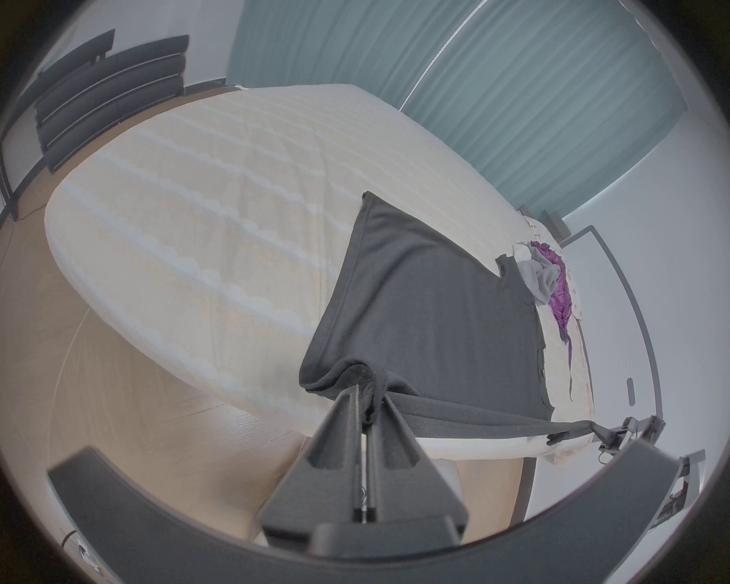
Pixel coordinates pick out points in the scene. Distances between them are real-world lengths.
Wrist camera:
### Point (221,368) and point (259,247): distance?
approx. 0.126m

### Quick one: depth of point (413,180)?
approx. 0.455m

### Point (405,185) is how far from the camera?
approx. 0.421m

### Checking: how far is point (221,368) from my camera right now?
approx. 0.139m

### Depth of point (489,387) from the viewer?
approx. 0.268m

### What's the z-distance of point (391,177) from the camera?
approx. 0.405m

